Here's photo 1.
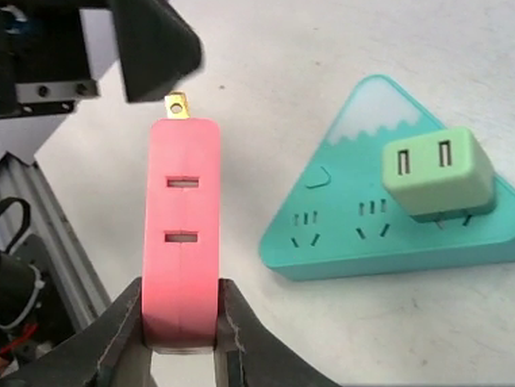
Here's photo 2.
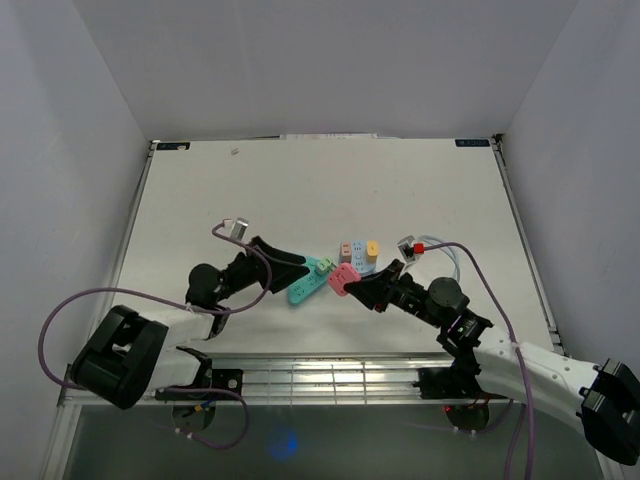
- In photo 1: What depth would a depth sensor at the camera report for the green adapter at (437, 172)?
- 8.9 inches.
